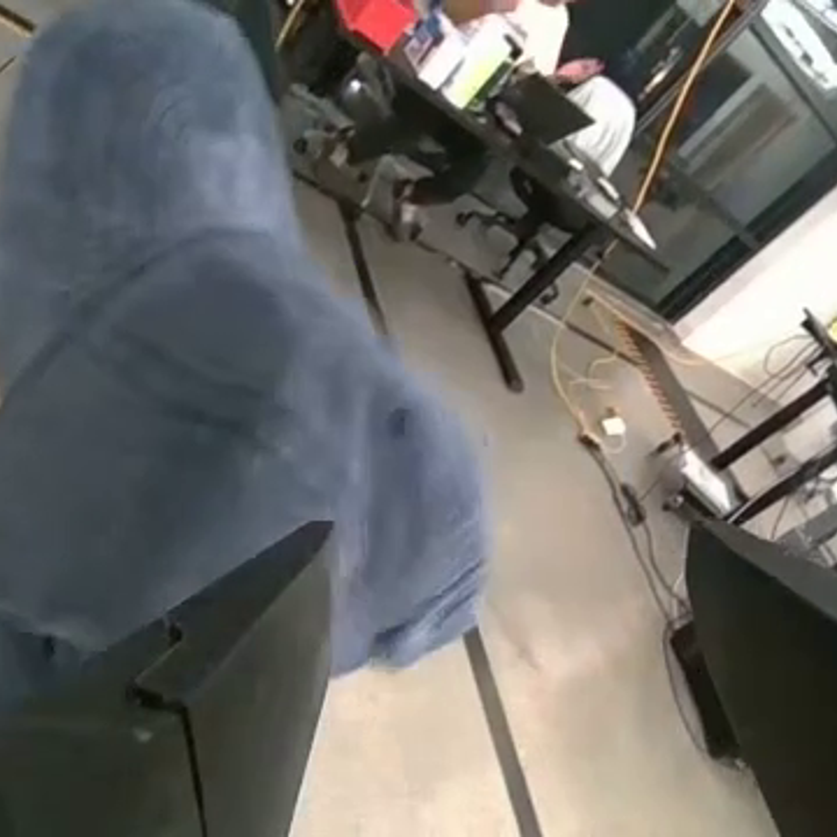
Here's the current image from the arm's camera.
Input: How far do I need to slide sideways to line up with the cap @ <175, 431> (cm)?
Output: left 8 cm
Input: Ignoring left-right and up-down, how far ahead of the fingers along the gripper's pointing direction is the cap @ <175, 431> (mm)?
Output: 80 mm
